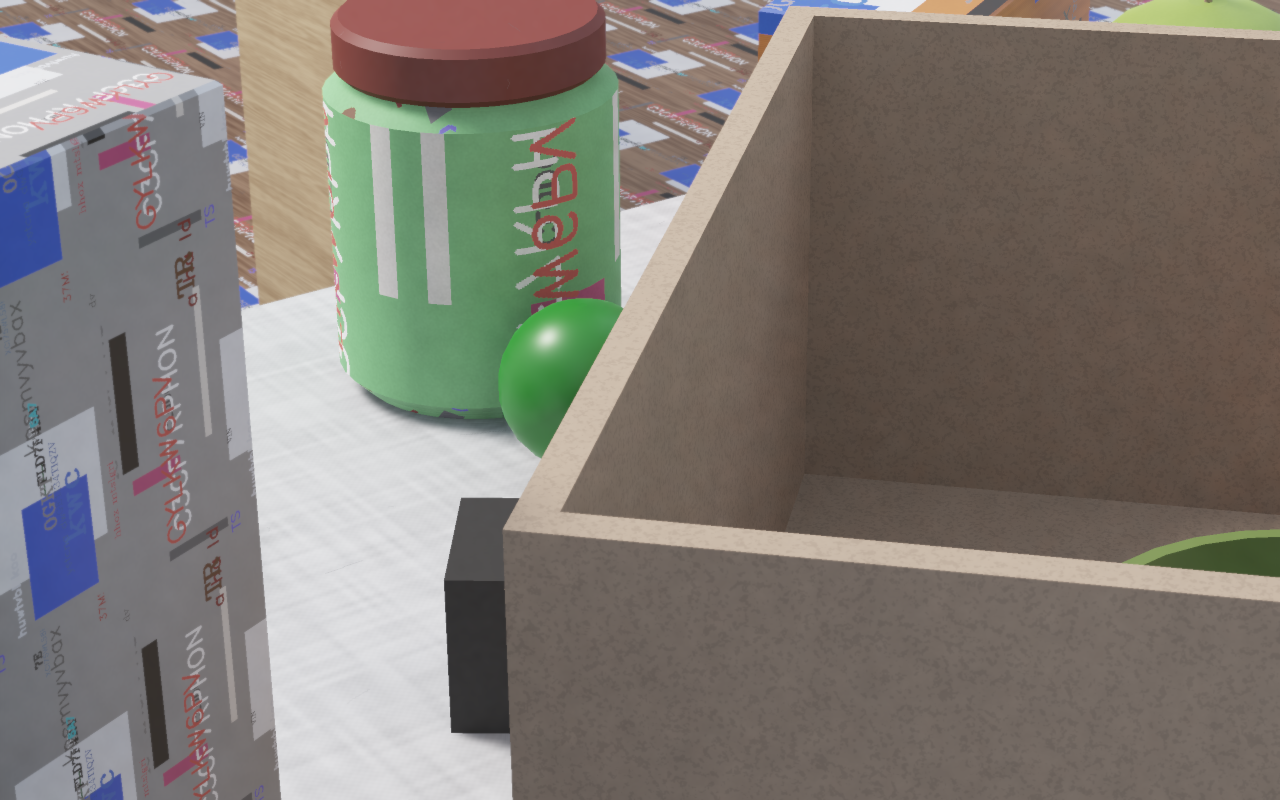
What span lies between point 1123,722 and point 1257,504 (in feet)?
0.890

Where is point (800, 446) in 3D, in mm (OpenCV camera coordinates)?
(39, 11, 626)

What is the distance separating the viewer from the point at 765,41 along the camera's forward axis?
733 millimetres

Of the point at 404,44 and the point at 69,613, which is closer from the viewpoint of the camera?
the point at 69,613

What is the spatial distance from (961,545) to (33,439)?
0.968 feet

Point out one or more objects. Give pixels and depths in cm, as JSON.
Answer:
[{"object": "jar", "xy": [465, 186], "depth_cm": 64.0}]

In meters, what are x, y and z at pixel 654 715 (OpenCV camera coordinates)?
(0.002, 0.046, 0.373)

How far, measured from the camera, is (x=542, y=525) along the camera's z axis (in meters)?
0.366

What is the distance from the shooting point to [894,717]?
1.197 ft

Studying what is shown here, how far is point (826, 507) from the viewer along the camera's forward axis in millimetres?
622

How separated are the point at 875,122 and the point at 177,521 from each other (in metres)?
0.256

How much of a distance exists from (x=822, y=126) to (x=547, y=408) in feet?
0.313

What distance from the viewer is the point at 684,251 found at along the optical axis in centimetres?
45.9

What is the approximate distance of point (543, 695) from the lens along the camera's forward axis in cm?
37.6

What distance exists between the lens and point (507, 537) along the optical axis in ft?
1.200

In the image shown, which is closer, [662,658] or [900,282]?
[662,658]

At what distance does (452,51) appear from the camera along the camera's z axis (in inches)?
24.82
